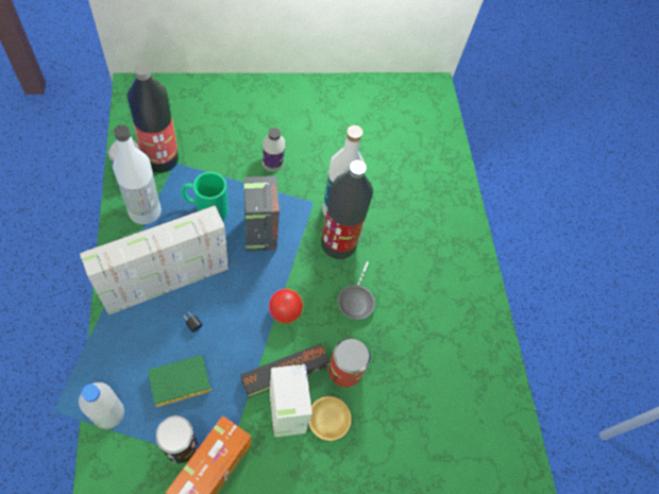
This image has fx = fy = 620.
As the crow flies, the bottle at (347, 211) to the spot at (100, 137) is 153 centimeters.
The real-world distance between the box at (157, 259) and the bowl at (356, 302) is approximately 46 centimeters.
The straight-line distance between the spot at (424, 37) and the can at (349, 362) is 93 centimeters.
The z-distance from the camera to the box at (157, 259) is 123 centimeters.
In camera coordinates, the bottle at (347, 211) has a depth of 128 centimeters.
The distance between the camera and the spot at (112, 424) comes out to 120 centimeters.
Of the spot at (424, 37) and the bowl at (356, 302), the camera is farther from the spot at (424, 37).
